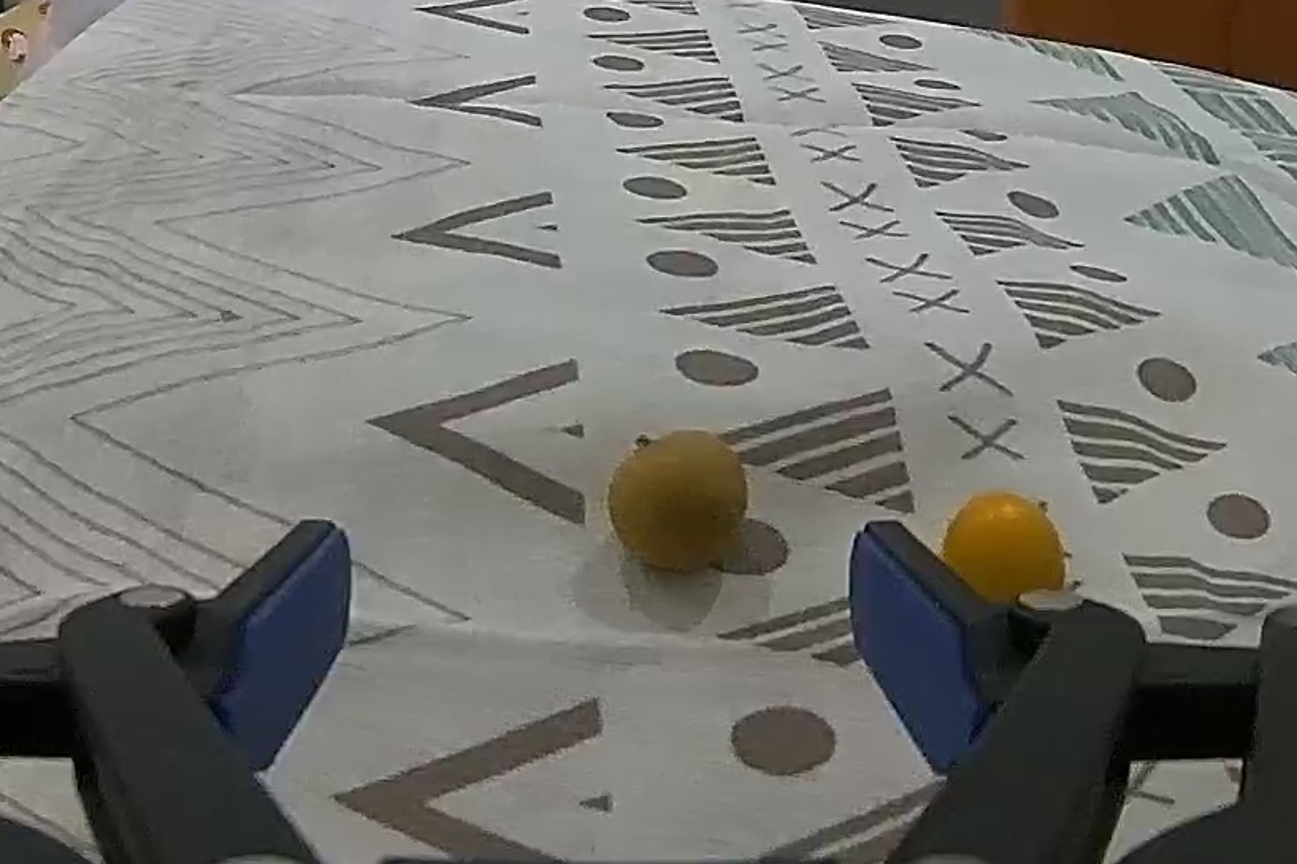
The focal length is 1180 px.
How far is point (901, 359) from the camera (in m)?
0.273
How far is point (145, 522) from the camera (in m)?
0.207
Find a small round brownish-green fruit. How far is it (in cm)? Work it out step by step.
Position in the image: (682, 489)
Edge pixels: (677, 432), (677, 573)
Size in pixels = 573 - 432 = 141 px
True size ≈ 2.7 cm
Distance from the camera = focal length × true size / size in pixels = 1180 × 2.7 / 141 = 22.6 cm
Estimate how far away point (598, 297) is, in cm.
28.6
